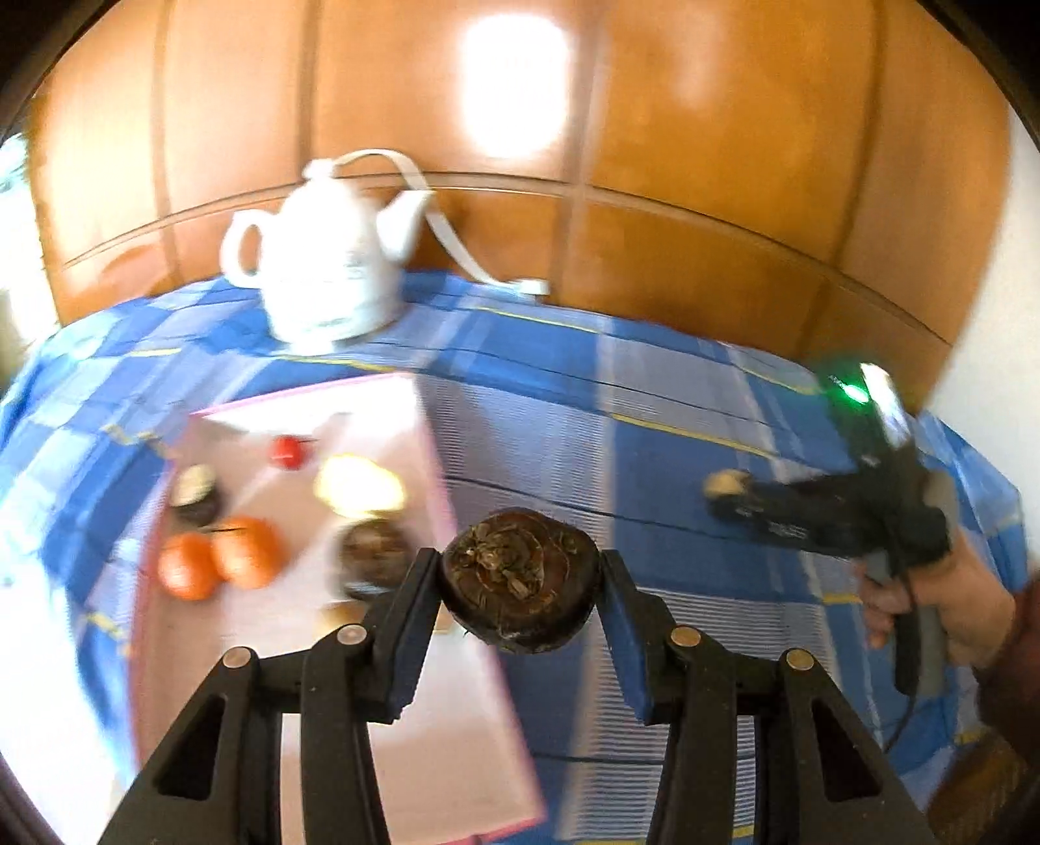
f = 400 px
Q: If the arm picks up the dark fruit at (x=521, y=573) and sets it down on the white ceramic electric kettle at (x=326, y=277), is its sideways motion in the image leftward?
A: yes
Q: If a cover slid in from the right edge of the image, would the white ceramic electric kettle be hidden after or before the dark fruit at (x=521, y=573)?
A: after
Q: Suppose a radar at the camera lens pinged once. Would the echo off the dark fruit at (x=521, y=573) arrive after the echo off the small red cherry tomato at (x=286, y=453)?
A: no
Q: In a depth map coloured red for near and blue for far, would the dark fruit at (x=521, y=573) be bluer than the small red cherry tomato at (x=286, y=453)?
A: no
